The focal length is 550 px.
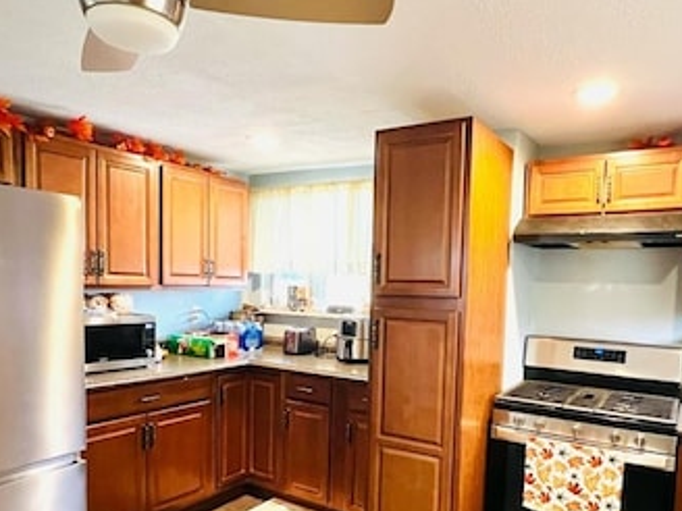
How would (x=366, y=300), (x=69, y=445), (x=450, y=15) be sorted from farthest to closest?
1. (x=366, y=300)
2. (x=69, y=445)
3. (x=450, y=15)

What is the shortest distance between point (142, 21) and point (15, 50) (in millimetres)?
1192

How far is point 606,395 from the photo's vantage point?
2.58m

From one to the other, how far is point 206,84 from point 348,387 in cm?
173

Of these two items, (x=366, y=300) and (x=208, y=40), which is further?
(x=366, y=300)

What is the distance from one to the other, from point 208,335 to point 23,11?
2.43 m

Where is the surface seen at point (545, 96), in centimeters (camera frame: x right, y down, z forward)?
(84, -63, 233)

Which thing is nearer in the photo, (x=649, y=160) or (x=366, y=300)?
(x=649, y=160)

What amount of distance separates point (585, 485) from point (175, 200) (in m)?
2.78

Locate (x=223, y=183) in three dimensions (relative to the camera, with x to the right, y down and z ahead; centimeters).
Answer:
(-79, -46, 390)

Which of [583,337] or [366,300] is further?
[366,300]

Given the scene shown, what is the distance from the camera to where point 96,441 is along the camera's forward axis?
2655mm

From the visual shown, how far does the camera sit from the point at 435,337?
2.32 meters

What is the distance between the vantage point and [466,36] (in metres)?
1.83

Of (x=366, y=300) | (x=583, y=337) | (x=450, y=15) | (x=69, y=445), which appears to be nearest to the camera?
(x=450, y=15)

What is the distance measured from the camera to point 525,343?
118 inches

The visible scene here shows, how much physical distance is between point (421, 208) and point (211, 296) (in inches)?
91.6

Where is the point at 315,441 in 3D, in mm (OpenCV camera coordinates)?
(-152, 1138, 3224)

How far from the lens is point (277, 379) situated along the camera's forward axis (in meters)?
3.40

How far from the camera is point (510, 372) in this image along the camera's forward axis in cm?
281

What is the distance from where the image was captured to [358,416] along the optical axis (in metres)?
3.07

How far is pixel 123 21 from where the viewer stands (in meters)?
1.22

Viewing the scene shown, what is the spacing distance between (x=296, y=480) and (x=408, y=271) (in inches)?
66.6
